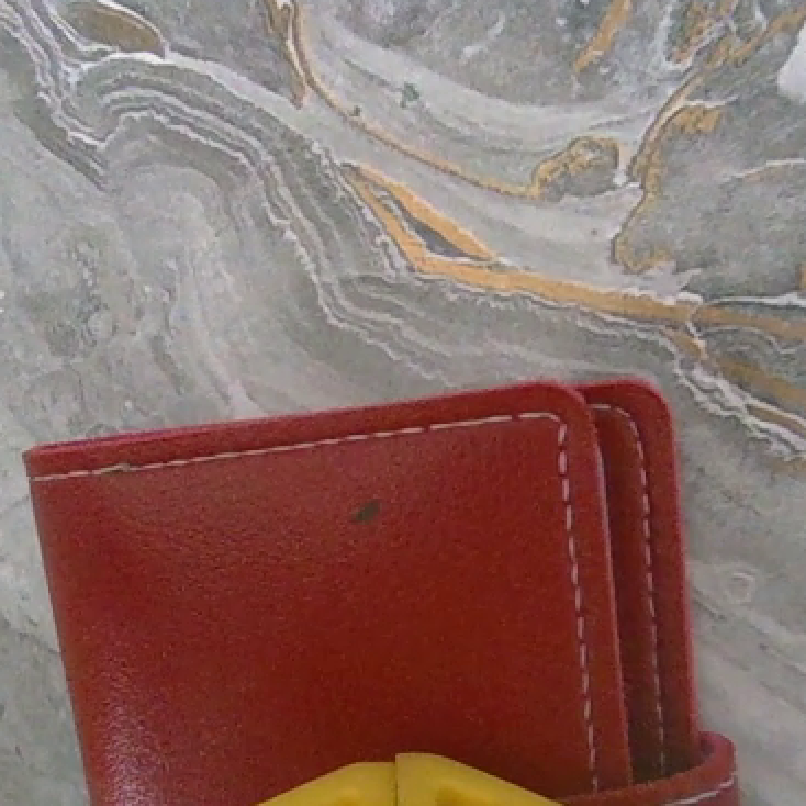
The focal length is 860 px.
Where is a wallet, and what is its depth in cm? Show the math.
Position in the image: (297, 596)
Opposite edges: (75, 714), (689, 635)
Apparent size = sqrt((689 - 75)^2 + (714 - 635)^2) = 619 px
Physical size ≈ 6.8 cm
Depth = focal length * physical size / apparent size = 860 * 6.8 / 619 = 9.4 cm
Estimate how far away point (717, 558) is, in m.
0.10
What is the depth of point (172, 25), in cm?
11.1
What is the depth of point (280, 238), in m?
0.11
